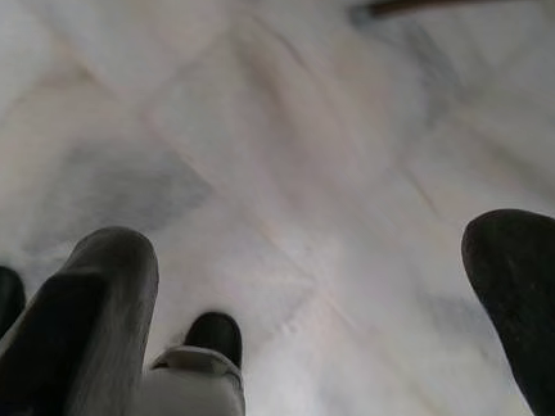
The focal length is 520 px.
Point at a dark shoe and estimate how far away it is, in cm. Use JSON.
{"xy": [216, 331], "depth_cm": 60.1}
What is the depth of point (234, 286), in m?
0.651
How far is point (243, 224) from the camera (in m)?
0.656
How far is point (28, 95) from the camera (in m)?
0.648
